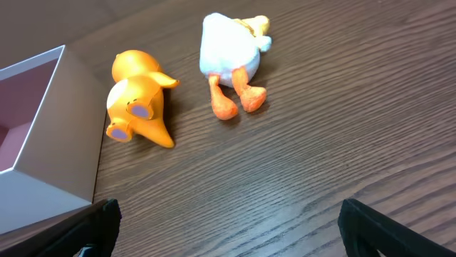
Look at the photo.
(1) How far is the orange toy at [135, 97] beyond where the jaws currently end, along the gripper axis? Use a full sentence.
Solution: Projected onto the approach axis, the distance from the fingertips to the orange toy at [135, 97] comes to 157 millimeters.
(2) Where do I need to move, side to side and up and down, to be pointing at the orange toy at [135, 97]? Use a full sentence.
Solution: Aiming the tool tip at the orange toy at [135, 97] without moving forward requires 94 millimeters left and 1 millimeter up.
